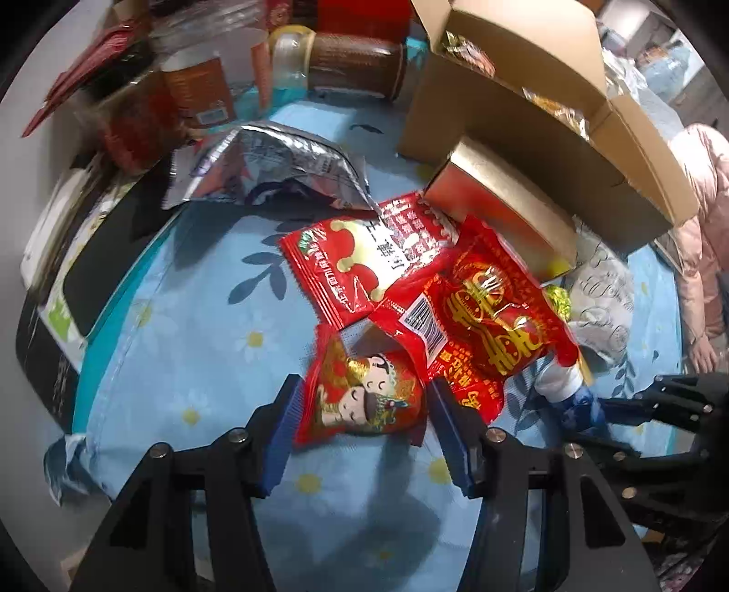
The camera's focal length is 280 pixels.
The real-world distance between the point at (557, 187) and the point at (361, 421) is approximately 0.19 m.
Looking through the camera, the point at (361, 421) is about 0.11 m away.
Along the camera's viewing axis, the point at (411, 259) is 0.15 m out.
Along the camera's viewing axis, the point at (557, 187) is 0.14 m out.
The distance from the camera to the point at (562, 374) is 0.12 m.
